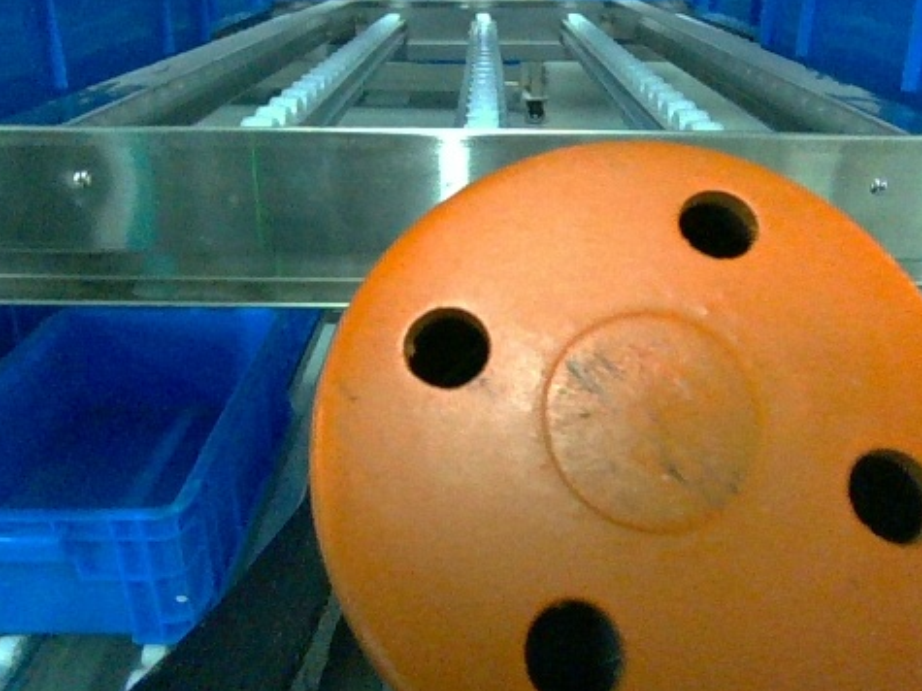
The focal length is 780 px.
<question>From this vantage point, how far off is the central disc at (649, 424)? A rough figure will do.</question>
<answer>7 centimeters</answer>
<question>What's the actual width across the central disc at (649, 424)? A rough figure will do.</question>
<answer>2 centimeters</answer>
